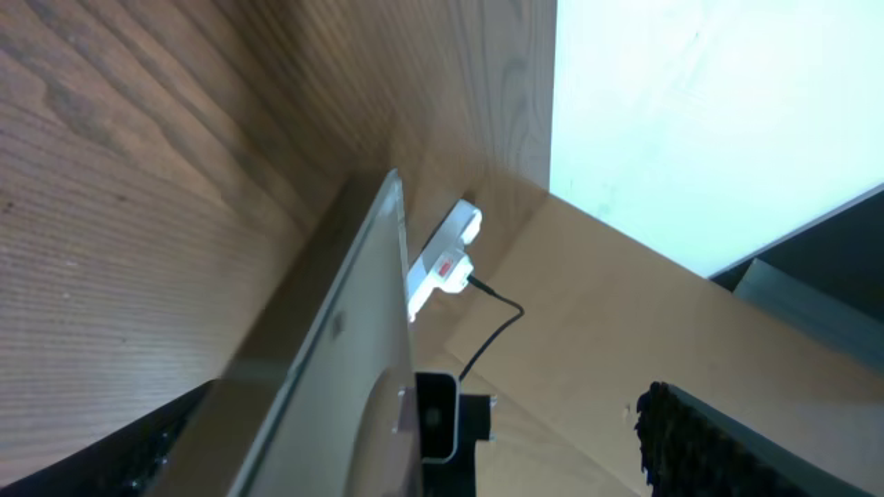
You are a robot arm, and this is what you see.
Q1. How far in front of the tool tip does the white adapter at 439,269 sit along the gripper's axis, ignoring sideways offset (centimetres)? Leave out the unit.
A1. 38.9

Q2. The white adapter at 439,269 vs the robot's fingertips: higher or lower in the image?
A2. higher

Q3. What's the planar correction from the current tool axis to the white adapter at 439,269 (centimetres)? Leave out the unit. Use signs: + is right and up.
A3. (-0.7, -18.0)

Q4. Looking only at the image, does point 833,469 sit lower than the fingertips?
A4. yes

